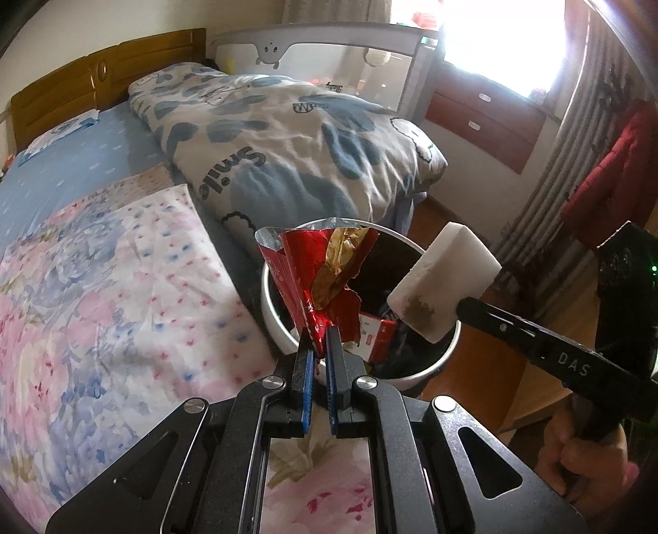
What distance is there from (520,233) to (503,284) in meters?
0.319

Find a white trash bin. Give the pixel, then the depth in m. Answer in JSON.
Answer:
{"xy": [280, 325], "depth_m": 0.182}

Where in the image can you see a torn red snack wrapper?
[321, 279]

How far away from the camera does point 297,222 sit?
1.230 ft

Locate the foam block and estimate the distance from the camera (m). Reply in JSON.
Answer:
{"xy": [444, 279], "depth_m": 0.153}

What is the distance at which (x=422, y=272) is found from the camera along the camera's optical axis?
0.516 feet

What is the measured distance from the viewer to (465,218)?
53.78 inches

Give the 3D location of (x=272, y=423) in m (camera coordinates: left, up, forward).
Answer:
(0.013, -0.046, 0.065)

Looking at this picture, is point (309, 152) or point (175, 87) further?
point (175, 87)

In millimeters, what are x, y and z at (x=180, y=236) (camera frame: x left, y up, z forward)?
(164, 40, 274)

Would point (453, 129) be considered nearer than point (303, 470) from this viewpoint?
No

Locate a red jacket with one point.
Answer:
(609, 177)

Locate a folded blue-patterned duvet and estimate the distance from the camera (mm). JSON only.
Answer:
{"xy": [288, 144], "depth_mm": 434}

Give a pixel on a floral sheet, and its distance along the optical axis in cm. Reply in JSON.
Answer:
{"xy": [103, 288], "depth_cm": 20.8}

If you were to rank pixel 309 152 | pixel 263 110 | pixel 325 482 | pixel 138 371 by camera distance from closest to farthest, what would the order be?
pixel 325 482, pixel 138 371, pixel 309 152, pixel 263 110

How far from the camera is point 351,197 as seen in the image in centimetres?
39.9

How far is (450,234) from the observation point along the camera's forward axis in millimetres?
151

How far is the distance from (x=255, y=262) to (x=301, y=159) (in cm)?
20.1

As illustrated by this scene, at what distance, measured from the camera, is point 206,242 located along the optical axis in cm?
28.3

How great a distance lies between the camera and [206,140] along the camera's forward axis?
17.72 inches

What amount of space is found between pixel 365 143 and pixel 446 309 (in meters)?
0.405

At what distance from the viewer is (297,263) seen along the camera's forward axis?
0.324ft

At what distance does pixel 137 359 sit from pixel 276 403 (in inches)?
6.86
